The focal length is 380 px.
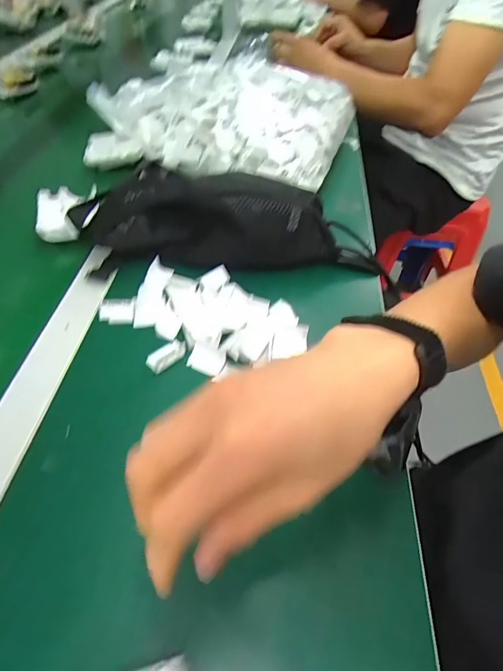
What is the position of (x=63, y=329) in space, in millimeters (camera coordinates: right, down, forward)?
(-185, -6, 382)

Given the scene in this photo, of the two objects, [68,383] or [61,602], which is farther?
[68,383]

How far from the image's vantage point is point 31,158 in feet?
4.487

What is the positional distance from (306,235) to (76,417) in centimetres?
28.5

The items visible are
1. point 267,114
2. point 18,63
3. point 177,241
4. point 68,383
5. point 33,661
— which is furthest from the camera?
point 18,63

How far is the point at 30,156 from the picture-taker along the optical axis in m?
1.363

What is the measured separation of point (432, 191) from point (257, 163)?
0.549m

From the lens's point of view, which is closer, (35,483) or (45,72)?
(35,483)

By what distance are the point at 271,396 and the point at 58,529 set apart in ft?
0.690

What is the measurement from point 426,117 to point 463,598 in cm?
72.2

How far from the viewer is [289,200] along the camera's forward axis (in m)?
0.392

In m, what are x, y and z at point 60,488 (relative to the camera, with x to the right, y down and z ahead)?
(-0.141, 0.113, 0.289)

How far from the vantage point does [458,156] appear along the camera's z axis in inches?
31.96

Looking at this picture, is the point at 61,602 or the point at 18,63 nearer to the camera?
the point at 61,602

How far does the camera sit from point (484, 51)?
629mm

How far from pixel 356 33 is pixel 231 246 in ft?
2.549

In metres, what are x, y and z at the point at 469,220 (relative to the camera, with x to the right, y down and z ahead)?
(0.542, -0.285, 0.939)

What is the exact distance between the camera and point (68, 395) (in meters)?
0.341

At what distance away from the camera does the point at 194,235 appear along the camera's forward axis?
0.407 meters

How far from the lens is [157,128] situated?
57.0 cm

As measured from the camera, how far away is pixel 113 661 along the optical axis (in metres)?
0.271

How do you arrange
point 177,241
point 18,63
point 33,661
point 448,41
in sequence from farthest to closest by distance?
point 18,63, point 448,41, point 177,241, point 33,661

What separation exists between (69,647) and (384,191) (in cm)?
90.2
